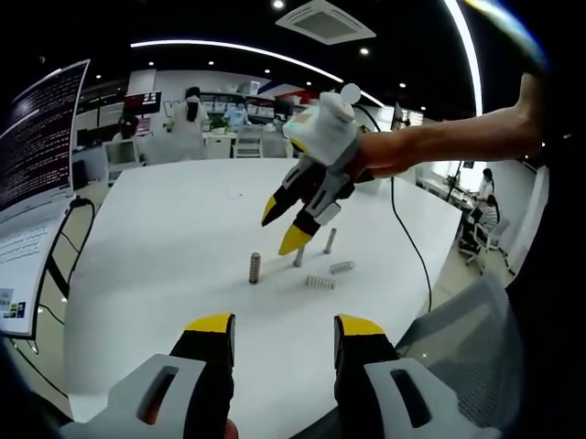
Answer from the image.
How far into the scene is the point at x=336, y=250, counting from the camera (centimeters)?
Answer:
43.2
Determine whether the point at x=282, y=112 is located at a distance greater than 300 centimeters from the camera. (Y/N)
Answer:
Y.
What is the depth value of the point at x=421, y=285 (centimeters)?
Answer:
35.3
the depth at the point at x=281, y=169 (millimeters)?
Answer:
1030
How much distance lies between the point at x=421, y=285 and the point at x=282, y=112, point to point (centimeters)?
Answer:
437.3
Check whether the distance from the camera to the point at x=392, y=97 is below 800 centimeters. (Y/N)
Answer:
Y.
